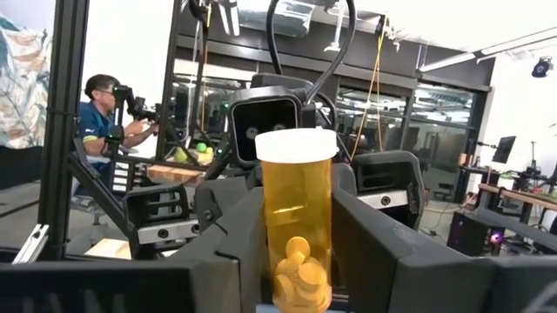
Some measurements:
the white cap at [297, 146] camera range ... 87 mm
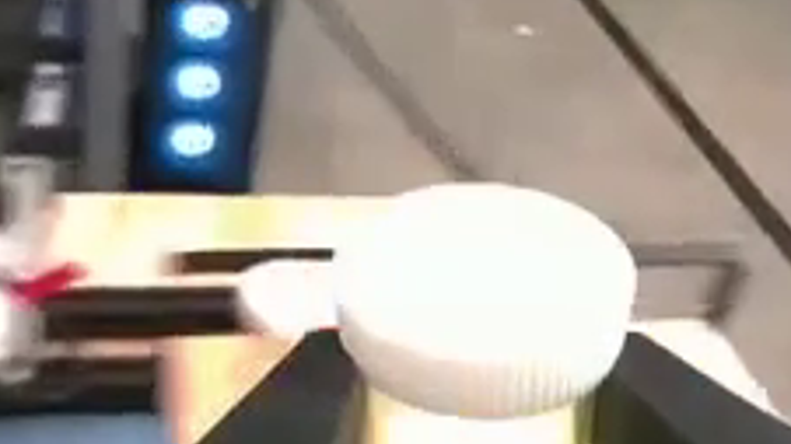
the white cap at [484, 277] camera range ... 99 mm
